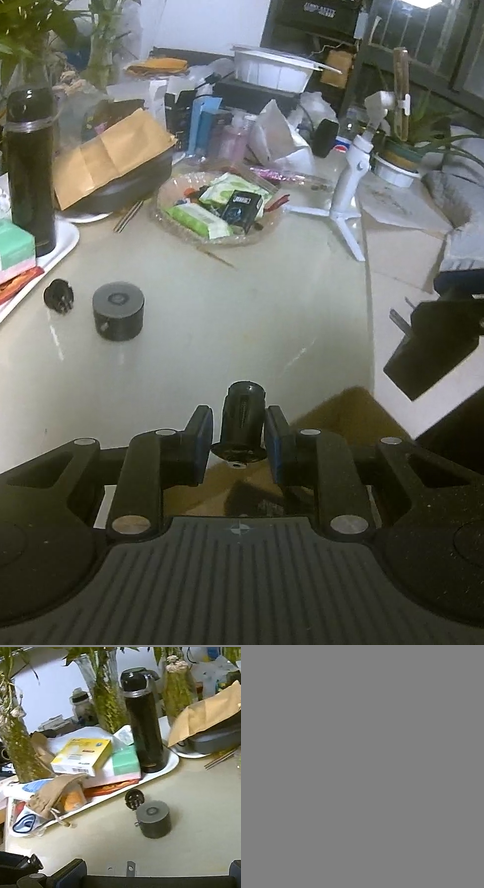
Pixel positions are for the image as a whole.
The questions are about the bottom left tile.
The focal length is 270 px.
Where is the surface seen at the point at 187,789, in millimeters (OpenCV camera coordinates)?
(138, 45, 542)

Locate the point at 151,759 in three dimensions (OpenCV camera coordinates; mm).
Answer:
(70, -19, 610)

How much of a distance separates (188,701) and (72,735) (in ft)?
1.129

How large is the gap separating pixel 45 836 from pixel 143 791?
23.2cm

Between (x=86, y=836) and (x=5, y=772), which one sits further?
(x=5, y=772)

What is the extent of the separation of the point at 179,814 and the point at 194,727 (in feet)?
0.676

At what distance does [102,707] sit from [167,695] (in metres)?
0.214

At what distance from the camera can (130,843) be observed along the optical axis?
0.457 metres

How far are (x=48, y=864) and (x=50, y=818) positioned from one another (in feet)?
0.326

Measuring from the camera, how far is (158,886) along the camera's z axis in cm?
10.9

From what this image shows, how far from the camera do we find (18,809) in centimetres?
62.9

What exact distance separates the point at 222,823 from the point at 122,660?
909 millimetres

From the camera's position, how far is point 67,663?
2.436 feet

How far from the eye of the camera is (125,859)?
16.79 inches

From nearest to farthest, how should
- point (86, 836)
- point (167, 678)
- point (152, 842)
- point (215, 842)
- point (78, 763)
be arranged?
1. point (215, 842)
2. point (152, 842)
3. point (86, 836)
4. point (78, 763)
5. point (167, 678)

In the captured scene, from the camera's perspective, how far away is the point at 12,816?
1.942 feet

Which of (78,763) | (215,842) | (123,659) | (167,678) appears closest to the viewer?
(215,842)

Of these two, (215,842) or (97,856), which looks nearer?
(215,842)

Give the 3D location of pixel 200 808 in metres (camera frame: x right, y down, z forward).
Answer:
(0.151, 0.075, 0.483)

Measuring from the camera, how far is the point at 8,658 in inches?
21.75

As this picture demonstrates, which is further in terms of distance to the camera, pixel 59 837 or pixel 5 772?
pixel 5 772

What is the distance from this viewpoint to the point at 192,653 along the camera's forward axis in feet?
3.956

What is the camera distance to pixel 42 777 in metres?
0.700
